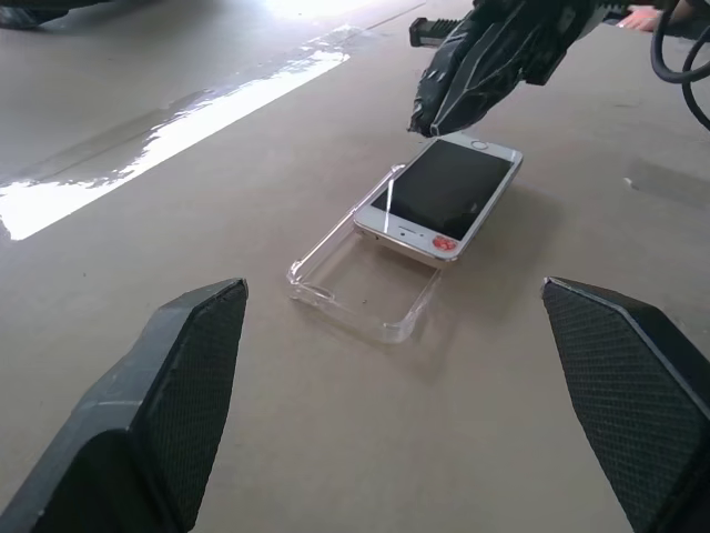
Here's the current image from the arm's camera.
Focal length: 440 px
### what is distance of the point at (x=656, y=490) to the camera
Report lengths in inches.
Estimated at 2.5 in.

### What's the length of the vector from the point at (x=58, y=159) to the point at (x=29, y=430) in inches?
Roughly 6.8 in.

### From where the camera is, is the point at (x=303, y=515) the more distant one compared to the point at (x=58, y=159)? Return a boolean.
false

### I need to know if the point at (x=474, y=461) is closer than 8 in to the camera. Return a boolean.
true

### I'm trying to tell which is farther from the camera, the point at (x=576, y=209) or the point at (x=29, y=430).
I'd go with the point at (x=576, y=209).

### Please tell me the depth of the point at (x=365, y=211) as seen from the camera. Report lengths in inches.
It's roughly 8.5 in from the lens.

